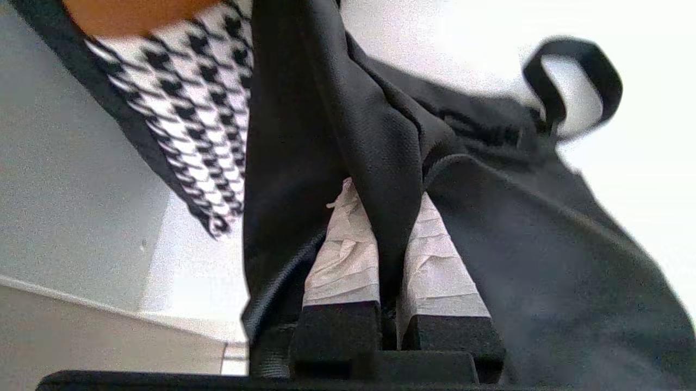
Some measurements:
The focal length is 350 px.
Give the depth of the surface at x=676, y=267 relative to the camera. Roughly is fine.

~40 centimeters.

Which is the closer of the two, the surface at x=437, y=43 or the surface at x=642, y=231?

The surface at x=642, y=231.

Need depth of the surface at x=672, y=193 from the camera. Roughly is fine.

~45 centimeters.

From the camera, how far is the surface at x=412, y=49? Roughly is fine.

~51 centimeters.

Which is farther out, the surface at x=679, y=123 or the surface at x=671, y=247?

The surface at x=679, y=123.

